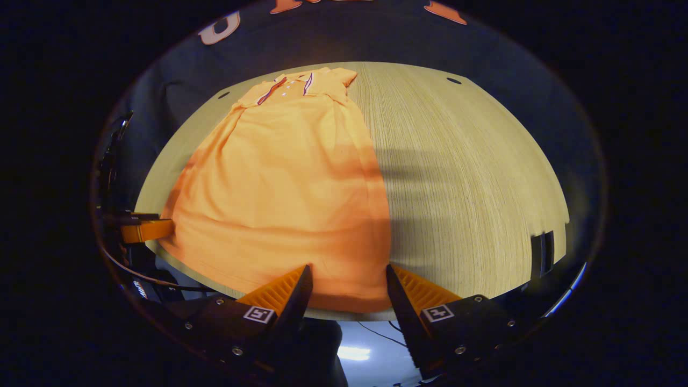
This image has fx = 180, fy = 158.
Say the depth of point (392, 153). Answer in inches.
approximately 7 in
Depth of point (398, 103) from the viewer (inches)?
approximately 10 in
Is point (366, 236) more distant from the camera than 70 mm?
yep
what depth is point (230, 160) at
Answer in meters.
approximately 0.19 m
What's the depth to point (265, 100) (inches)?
approximately 11 in
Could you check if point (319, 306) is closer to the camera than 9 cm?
nope
